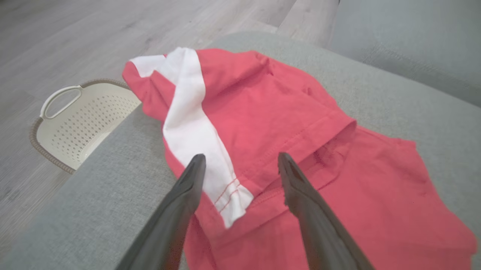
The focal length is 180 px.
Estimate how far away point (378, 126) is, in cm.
17.8
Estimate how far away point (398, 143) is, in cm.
15.4
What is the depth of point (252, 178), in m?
0.12
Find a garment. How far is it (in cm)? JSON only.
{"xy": [242, 109], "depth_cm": 14.2}
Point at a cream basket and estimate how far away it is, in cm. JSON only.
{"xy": [67, 133], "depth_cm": 46.8}
